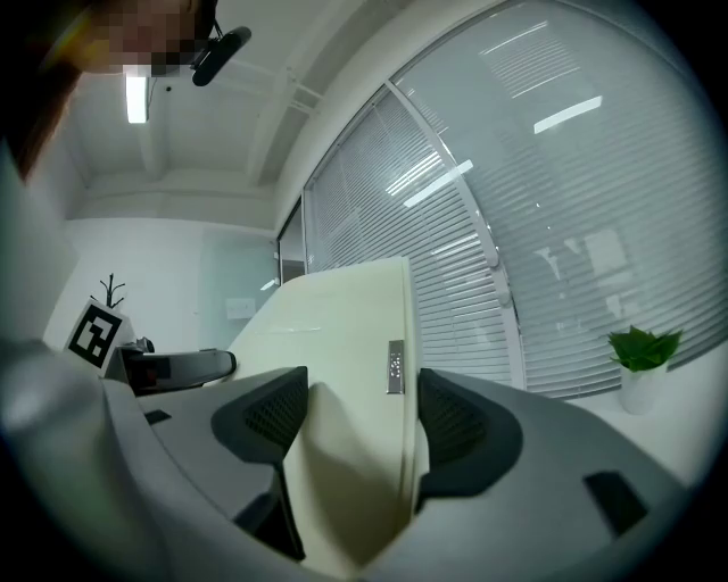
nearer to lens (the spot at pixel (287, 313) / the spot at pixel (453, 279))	spot at pixel (287, 313)
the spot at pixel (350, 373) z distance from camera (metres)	0.106
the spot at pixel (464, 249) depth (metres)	0.442
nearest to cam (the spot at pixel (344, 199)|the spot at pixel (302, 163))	spot at pixel (344, 199)
